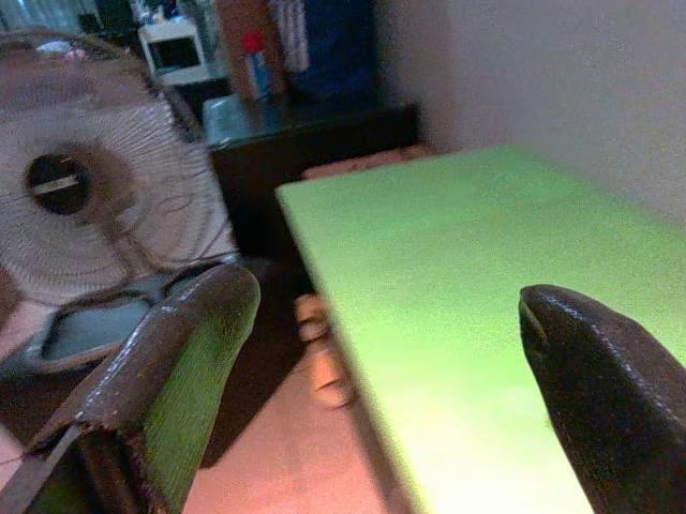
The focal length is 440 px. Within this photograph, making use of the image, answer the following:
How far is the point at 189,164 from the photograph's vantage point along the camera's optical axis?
0.77m

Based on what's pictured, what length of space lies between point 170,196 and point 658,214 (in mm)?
765

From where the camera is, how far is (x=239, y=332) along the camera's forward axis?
0.10m

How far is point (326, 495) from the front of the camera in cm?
82.3

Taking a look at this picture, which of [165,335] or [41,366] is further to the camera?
[41,366]

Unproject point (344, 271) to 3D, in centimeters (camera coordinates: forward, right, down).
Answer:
(52.3, -0.5, 1.3)

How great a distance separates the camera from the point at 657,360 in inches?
2.65

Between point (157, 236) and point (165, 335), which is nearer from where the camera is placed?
point (165, 335)

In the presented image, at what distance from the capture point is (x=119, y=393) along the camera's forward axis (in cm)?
6.1

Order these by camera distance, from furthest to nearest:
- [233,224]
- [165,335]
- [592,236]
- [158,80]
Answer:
1. [233,224]
2. [158,80]
3. [592,236]
4. [165,335]

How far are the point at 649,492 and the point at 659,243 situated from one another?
557 millimetres

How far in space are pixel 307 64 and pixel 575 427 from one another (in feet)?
4.01

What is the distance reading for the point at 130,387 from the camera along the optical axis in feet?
0.20

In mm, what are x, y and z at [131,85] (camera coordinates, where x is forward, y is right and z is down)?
(684, -348, -281)

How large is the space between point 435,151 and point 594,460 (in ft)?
3.38

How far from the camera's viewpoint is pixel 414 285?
48.9 cm

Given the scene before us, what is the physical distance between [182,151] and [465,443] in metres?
0.66

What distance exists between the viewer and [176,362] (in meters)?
0.07

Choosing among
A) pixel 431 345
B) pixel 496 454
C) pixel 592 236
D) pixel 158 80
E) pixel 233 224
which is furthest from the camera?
pixel 233 224

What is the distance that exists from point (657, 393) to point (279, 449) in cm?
94.2

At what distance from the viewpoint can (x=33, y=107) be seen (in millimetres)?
659

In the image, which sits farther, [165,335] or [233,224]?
[233,224]

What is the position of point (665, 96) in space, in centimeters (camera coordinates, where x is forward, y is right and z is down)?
(49.7, 36.5, -19.0)
